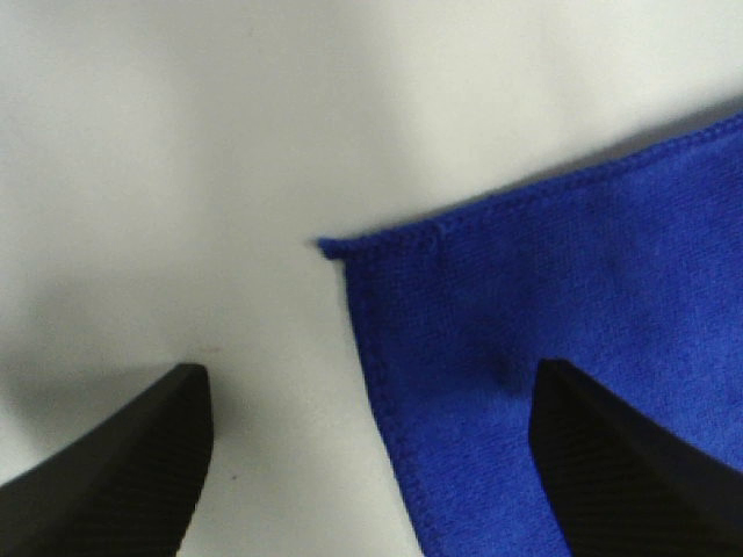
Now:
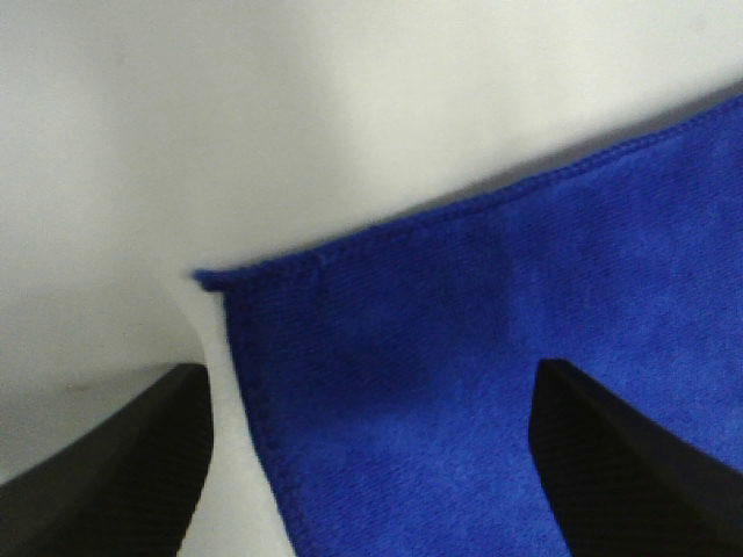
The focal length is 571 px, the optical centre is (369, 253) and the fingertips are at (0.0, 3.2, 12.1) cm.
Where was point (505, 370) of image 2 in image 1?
[624, 347]
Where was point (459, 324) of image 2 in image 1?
[577, 298]
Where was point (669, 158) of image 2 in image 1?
out of view
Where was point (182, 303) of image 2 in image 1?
[299, 271]
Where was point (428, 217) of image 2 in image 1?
[549, 186]
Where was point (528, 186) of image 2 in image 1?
[657, 152]
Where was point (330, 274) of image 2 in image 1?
[449, 243]
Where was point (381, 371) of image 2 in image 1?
[499, 343]
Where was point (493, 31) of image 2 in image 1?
out of view
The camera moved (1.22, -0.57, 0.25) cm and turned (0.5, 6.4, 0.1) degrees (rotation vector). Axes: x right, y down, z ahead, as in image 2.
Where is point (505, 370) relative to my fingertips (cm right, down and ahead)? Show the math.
In image 1: (624, 347)
Lens distortion: small
Without the rotation = (624, 347) rotated by (-0.5, -6.4, -0.1) degrees = (551, 348)
Shift in x = 551 - 505 = 46 px
Pixels from centre = 551 - 369 = 182 px
Depth = (focal length × move right - pixels from centre × move ahead) / shift = (571 × 1.22 - 182 × 0.25) / 46 = (696.62 - 45.5) / 46 = 651.12 / 46 = 14.2 cm
Right of the camera = (x - centre x) × depth / focal length = (505 - 369) × 14.2 / 571 = 3.4 cm
Down from the camera = (y - centre y) × depth / focal length = (370 - 253) × 14.2 / 571 = 2.9 cm
Offset = (right, down, depth) - fingertips = (3.4, 2.9, 14.2) - (0.0, 3.2, 12.1) = (3.4, -0.3, 2.1) cm
Between the fingers? no
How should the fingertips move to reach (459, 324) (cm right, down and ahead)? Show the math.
In image 1: (577, 298)
Lens distortion: small
Without the rotation = (577, 298) rotated by (-0.5, -6.4, -0.1) degrees = (507, 301)
Shift in x = 507 - 459 = 48 px
Pixels from centre = 507 - 369 = 138 px
Depth = (focal length × move right - pixels from centre × move ahead) / shift = (571 × 1.22 - 138 × 0.25) / 48 = (696.62 - 34.5) / 48 = 662.12 / 48 = 13.8 cm
Right of the camera = (x - centre x) × depth / focal length = (459 - 369) × 13.8 / 571 = 2.2 cm
Down from the camera = (y - centre y) × depth / focal length = (324 - 253) × 13.8 / 571 = 1.7 cm
Offset = (right, down, depth) - fingertips = (2.2, 1.7, 13.8) - (0.0, 3.2, 12.1) = (2.2, -1.5, 1.7) cm
Between the fingers? no
